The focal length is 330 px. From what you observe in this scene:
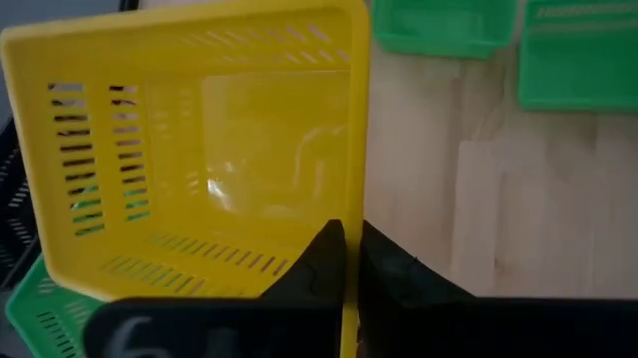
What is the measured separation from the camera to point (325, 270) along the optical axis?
0.070 m

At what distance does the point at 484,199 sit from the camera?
1.219 feet

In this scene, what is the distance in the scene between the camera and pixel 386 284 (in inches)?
2.63

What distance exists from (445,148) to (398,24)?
0.178 meters

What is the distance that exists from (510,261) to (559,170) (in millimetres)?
115

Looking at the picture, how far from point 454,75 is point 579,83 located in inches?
5.22

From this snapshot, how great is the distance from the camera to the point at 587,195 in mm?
345

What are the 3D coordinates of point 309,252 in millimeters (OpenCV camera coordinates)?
(-2, 18, 80)

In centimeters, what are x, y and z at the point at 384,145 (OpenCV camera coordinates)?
(8.2, -4.2, 41.2)

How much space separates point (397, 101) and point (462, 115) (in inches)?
3.17

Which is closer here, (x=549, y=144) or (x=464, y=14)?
(x=549, y=144)

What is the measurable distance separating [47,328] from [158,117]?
0.219 metres

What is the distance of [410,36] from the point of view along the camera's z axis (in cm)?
38.4

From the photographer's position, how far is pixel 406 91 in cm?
41.4

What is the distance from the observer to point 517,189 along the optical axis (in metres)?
0.364

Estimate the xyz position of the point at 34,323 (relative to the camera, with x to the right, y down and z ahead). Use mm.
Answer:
(-236, 120, 266)

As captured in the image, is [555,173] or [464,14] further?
[464,14]

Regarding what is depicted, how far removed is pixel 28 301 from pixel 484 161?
47.1 centimetres

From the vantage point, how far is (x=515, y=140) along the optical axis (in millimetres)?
372

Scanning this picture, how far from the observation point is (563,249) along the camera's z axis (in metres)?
0.344

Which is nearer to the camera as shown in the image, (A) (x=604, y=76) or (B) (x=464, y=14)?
(A) (x=604, y=76)
